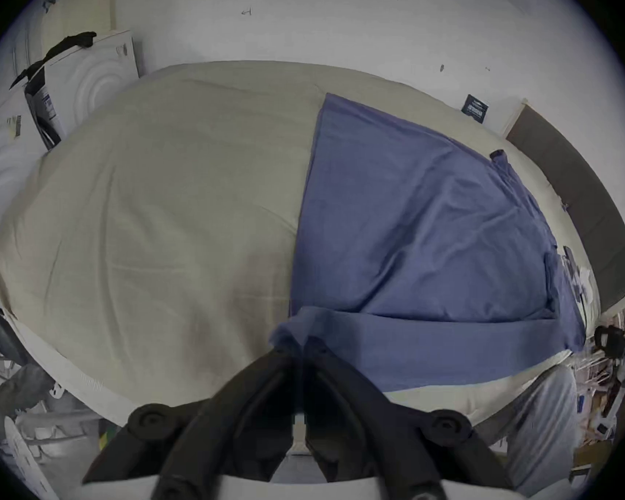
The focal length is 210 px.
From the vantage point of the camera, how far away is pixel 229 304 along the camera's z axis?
0.135 metres

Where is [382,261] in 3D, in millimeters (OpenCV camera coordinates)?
(61, 10, 174)

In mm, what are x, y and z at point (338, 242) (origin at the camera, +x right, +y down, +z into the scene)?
(22, -7, 175)

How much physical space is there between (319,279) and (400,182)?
0.539ft

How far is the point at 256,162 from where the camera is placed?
0.690 feet

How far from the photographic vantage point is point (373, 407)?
0.177 ft

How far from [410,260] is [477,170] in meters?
0.317

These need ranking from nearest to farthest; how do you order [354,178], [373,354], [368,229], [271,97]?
[373,354] → [368,229] → [354,178] → [271,97]

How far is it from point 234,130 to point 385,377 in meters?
0.327

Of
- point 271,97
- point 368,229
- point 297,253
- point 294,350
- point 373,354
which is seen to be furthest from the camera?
point 271,97

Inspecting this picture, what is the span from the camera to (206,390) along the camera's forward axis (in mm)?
103

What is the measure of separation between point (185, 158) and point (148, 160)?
6.4 cm

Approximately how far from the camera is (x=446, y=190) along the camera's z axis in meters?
0.242

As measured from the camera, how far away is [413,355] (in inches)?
5.58

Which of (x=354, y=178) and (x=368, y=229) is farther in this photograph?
(x=354, y=178)

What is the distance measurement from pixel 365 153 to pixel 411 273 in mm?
170

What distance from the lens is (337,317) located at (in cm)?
14.5

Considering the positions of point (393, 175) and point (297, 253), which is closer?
point (297, 253)

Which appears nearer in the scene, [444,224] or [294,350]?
[294,350]

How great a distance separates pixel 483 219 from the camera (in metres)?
0.233

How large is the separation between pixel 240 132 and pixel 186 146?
75 millimetres

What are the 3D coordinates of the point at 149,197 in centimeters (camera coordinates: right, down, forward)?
(-17.0, -5.7, 16.9)

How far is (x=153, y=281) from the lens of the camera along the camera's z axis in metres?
0.131
